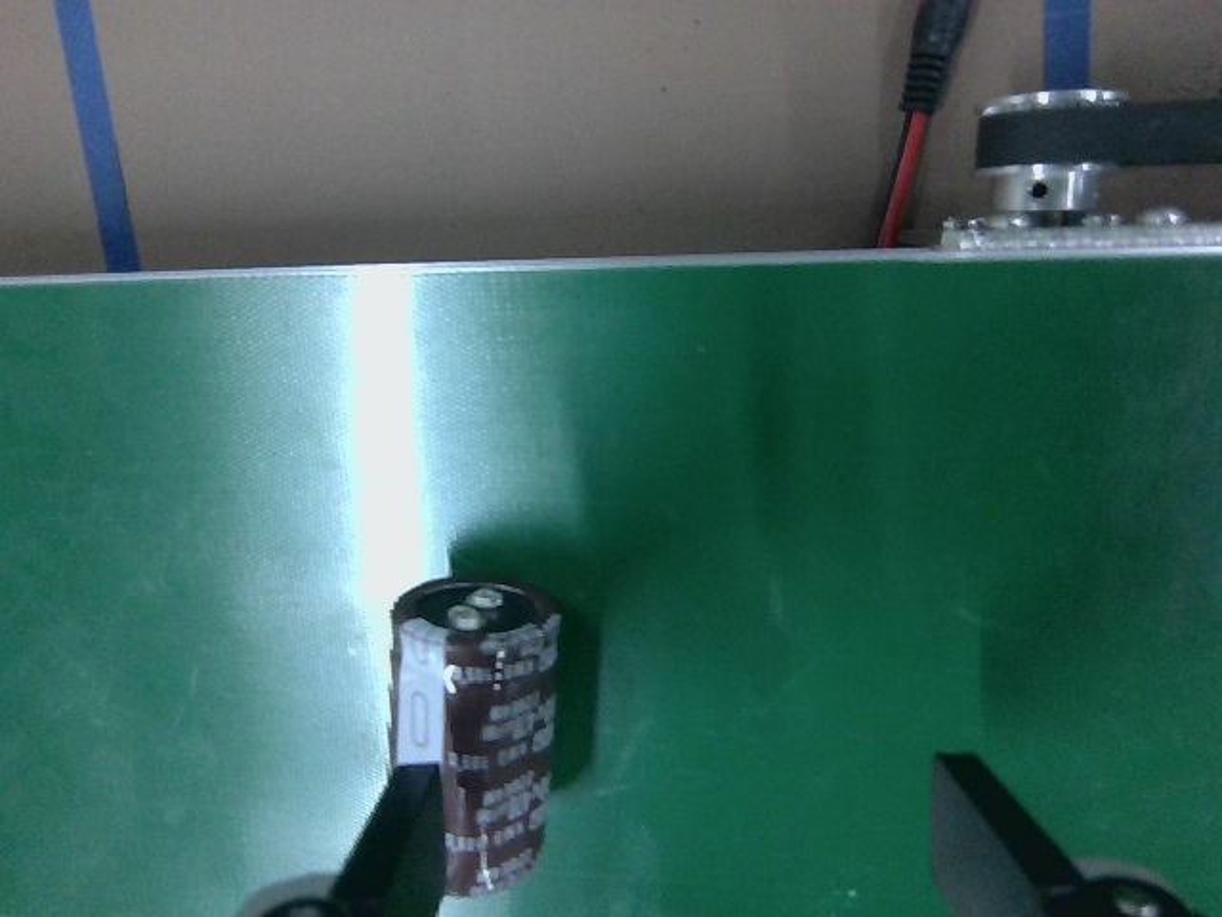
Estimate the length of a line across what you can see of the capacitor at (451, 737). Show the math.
Real span ≈ 2.9 cm
Opposite edges: (392, 737), (552, 737)
Span in the image = 552 − 392 = 160 px
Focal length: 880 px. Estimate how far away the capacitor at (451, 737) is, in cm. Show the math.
Depth = focal length × real span / span in the image = 880 × 2.9 / 160 = 15.9 cm
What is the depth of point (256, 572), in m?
0.181
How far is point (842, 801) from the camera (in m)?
0.173
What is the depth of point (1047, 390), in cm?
14.9
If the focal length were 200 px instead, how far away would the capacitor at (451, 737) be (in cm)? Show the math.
Depth = focal length × real span / span in the image = 200 × 2.9 / 160 = 3.6 cm
